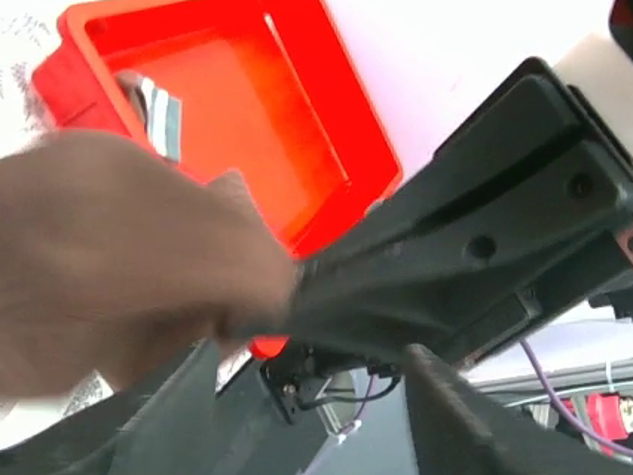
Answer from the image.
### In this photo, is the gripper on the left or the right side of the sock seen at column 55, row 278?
Right

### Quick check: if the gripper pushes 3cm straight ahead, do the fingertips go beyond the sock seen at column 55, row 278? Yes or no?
Yes

